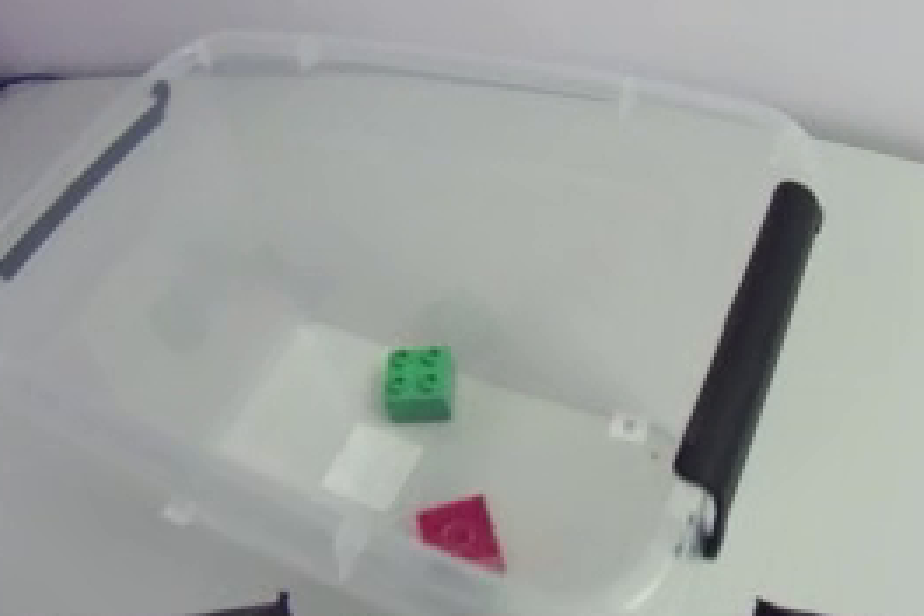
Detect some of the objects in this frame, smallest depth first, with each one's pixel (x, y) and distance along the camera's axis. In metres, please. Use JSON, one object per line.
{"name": "red toy block", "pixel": [463, 526], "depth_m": 0.337}
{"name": "green toy block", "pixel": [418, 386], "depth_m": 0.386}

